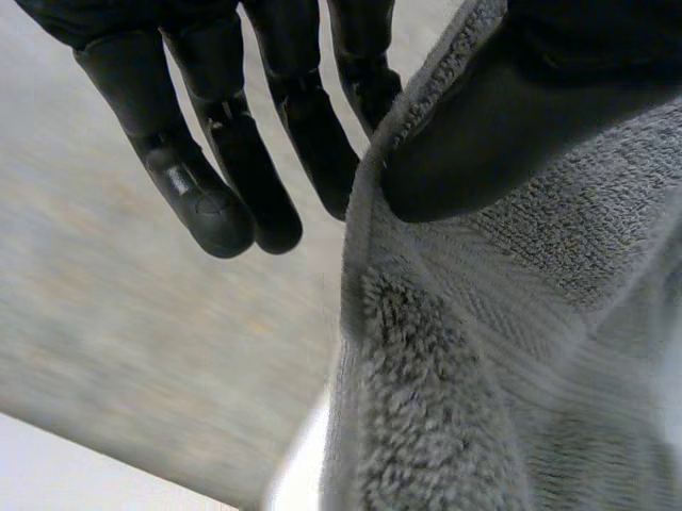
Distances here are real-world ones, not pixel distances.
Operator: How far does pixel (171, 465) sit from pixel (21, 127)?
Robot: Approx. 50.7 cm
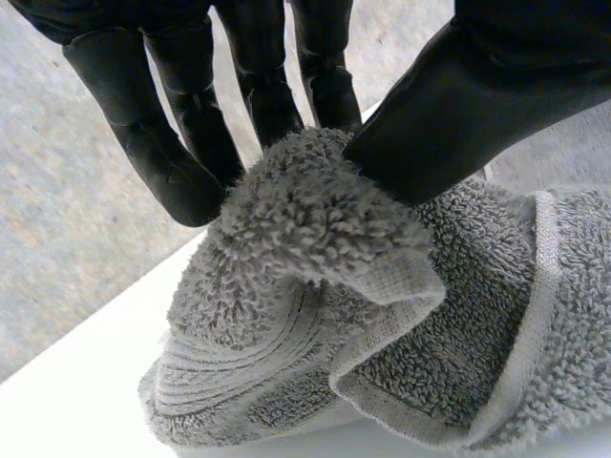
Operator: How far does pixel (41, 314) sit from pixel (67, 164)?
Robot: Approx. 22.3 cm
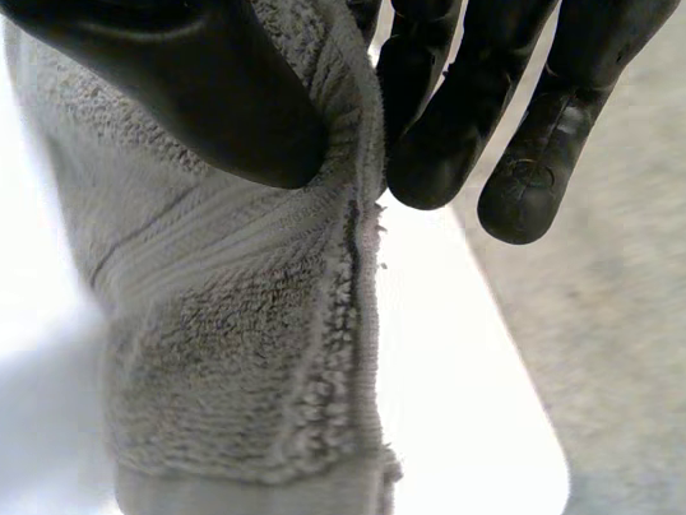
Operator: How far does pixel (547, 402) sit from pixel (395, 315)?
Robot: Approx. 29.0 cm
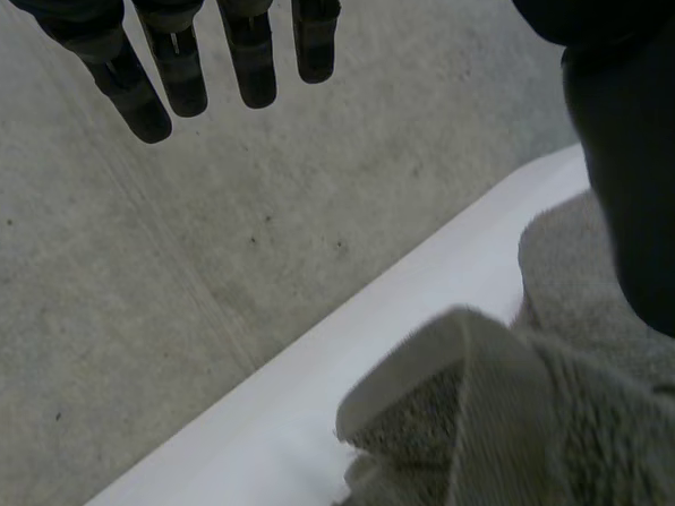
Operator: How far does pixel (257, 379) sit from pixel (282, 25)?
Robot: Approx. 53.2 cm
